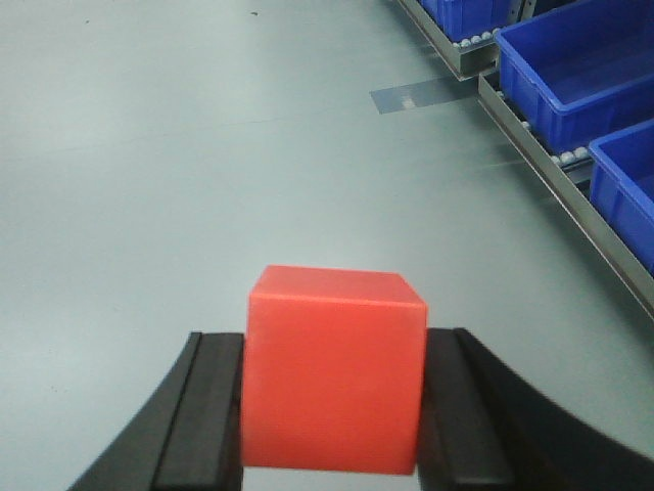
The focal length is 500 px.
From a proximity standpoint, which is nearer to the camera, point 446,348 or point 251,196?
point 446,348

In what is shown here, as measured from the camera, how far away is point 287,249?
141.5 cm

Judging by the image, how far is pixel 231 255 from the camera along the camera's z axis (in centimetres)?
144.9

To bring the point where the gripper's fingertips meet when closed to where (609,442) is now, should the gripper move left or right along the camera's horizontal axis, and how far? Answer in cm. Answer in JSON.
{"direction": "right", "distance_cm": 4.1}

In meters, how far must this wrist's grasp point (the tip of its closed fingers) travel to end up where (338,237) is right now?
1.254

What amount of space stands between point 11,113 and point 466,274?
1.876m

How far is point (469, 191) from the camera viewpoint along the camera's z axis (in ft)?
4.431

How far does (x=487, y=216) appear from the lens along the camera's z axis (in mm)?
1309

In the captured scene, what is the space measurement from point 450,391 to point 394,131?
1.456 meters

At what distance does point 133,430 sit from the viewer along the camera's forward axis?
0.081 m

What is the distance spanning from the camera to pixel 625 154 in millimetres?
1009

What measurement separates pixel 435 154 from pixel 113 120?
107.9 centimetres

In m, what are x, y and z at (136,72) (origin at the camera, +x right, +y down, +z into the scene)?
(-0.725, -0.599, 1.935)

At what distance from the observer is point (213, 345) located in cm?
10.4

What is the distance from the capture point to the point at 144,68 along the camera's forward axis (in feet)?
6.399

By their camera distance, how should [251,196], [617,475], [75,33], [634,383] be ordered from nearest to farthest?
[617,475] → [634,383] → [251,196] → [75,33]

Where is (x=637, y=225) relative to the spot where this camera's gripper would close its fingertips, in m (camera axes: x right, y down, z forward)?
(0.601, -0.038, 0.871)

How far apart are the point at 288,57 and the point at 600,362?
1.383 meters

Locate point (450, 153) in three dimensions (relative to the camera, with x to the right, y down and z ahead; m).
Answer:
(0.341, -0.210, 1.408)

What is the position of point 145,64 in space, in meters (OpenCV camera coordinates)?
(-0.702, -0.637, 1.969)

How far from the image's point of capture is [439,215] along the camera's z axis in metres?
1.305

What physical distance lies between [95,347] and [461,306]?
90.5 cm

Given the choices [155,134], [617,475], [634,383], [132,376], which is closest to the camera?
[617,475]

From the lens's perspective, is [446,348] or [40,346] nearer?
[446,348]

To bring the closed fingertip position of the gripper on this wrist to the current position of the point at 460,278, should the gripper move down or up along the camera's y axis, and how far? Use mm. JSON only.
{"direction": "down", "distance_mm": 92}

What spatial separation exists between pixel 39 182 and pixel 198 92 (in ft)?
1.986

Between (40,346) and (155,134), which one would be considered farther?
(155,134)
